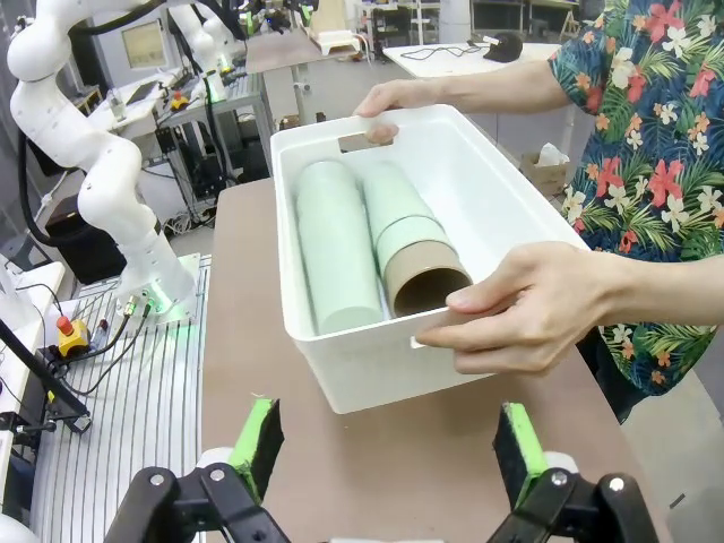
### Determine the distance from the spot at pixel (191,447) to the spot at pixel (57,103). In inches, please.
27.6

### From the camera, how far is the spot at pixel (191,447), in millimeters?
688

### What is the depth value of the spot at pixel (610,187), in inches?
20.7

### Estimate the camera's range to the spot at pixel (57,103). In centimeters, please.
54.8

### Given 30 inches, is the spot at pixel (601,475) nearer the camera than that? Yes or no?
Yes

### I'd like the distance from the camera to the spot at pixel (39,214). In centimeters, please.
321.1

